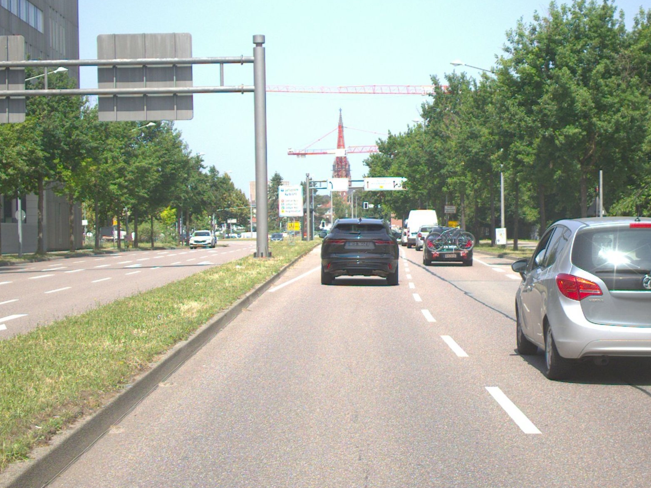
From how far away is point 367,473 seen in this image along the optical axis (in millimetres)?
8603

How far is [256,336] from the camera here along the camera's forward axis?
61.8 feet

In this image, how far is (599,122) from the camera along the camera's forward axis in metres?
48.9

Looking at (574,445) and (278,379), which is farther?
(278,379)

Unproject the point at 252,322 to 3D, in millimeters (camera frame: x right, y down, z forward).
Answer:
(-1087, 1165, 21335)

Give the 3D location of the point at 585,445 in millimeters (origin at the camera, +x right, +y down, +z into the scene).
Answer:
(1786, 1379, 9775)

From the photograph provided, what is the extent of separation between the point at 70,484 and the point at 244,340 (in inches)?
386

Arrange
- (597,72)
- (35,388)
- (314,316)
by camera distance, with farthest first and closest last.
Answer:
(597,72) → (314,316) → (35,388)

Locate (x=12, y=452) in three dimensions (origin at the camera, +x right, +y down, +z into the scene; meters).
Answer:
(-1.73, 1.15, 7.91)

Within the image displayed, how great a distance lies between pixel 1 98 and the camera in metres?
49.7

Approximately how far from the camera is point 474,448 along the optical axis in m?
9.64

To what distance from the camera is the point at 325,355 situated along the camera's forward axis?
16.3 meters

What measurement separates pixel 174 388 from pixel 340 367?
8.03 ft

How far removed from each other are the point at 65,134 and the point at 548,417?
2778 inches

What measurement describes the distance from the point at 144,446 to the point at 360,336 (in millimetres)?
9161

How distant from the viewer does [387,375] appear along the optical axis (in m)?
14.1

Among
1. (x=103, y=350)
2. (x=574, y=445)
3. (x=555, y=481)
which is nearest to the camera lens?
(x=555, y=481)

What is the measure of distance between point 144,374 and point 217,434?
2.23 metres

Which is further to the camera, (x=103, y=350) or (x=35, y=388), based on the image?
(x=103, y=350)

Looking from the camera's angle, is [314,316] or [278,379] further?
[314,316]

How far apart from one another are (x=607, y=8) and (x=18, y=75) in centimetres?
2101

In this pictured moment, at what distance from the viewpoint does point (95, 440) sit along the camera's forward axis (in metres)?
9.38

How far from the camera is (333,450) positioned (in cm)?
946
